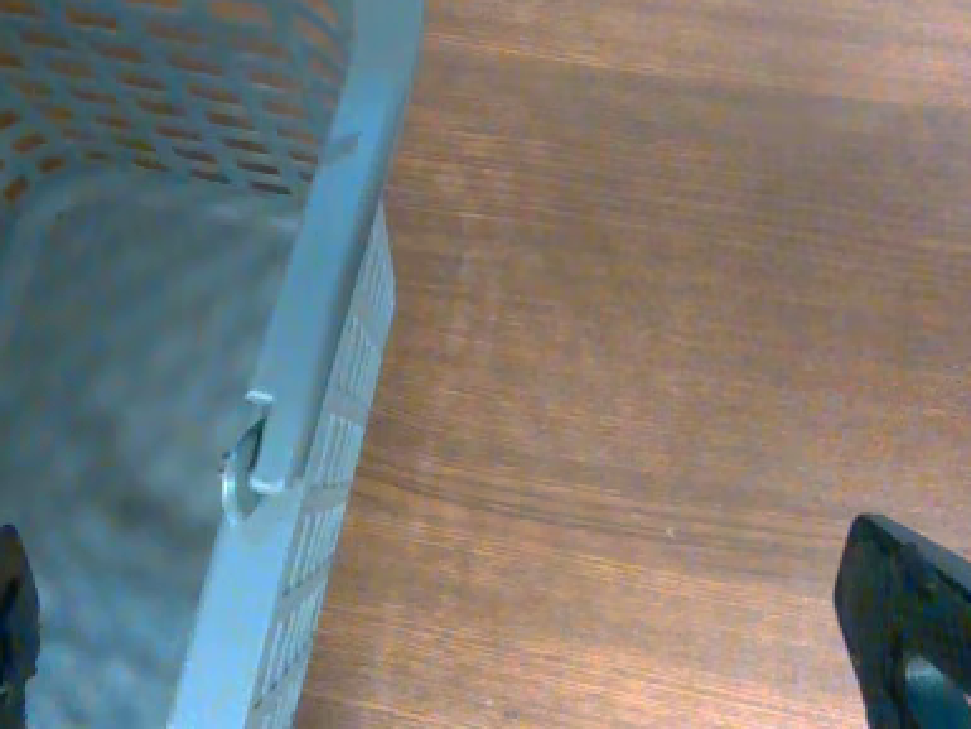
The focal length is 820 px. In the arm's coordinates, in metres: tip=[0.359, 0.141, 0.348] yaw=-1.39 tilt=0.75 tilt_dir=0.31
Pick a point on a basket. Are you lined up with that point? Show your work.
Basket: pixel (26, 44)
Where the gripper would land, going straight down: (515, 527)
Offset right in the image ≈ -0.202 m
Offset up in the image ≈ 0.198 m
Image right, in the arm's axes = (cos(yaw), sin(yaw)) = (cos(-1.39), sin(-1.39)) = (0.180, -0.984)
Image up, in the arm's axes = (-sin(yaw), cos(yaw)) = (0.984, 0.180)
Move = offset right × image right + offset up × image up = -0.202 × (0.180, -0.984) + 0.198 × (0.984, 0.180) = (0.158, 0.234) m
Target = tip + move = (0.359, 0.141) + (0.158, 0.234) = (0.517, 0.375) m
Distance to move = √(0.158² + 0.234²) = 0.282 m
Lined up (within 0.02 m)? 0.282 ≥ 0.02, so no
